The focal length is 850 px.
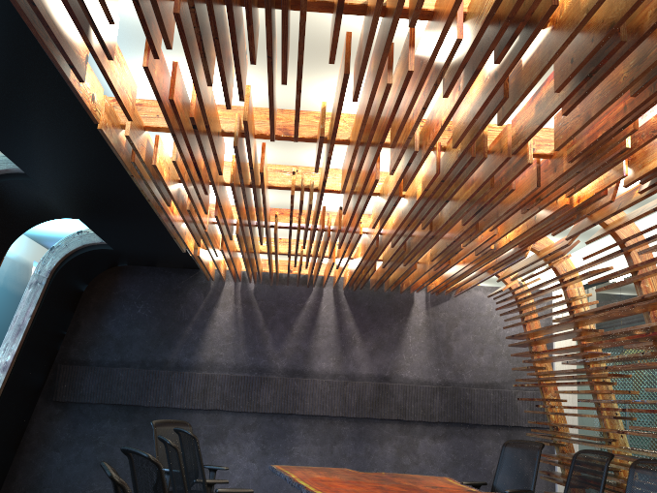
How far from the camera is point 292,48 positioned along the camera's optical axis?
16.7ft

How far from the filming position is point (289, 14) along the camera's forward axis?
3296 mm

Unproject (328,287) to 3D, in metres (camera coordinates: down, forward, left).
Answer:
(0.53, 11.53, 0.01)

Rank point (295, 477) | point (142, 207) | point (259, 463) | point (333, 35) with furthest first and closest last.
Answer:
point (259, 463)
point (295, 477)
point (142, 207)
point (333, 35)

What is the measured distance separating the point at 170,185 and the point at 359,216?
5.02ft

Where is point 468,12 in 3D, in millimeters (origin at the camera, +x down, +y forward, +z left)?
(-962, 3408, -576)

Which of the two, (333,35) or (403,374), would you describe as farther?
(403,374)

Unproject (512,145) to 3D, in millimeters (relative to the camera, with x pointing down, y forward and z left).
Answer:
(-572, 4788, -1044)

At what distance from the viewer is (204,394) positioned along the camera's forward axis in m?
11.2

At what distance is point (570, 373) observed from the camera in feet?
27.8

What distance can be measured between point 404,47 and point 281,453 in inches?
322

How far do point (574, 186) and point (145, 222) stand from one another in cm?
428

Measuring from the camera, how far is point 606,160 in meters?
4.85

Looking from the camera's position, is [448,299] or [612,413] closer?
[612,413]

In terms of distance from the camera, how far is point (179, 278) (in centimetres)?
1145

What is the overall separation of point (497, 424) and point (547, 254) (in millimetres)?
4220

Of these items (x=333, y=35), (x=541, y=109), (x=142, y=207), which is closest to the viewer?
(x=333, y=35)

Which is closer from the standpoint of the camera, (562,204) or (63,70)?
(63,70)

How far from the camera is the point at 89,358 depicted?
11.2m

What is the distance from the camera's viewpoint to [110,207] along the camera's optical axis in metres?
7.55

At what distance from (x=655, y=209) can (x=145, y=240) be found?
18.0 feet

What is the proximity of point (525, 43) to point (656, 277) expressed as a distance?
398cm

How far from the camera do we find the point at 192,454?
6882mm
